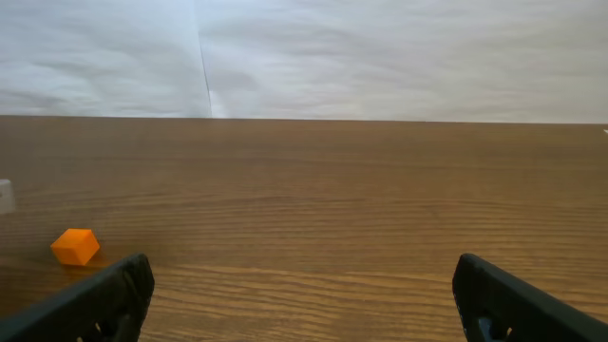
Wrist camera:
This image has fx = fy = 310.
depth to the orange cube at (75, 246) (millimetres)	313
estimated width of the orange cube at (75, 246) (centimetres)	4.4
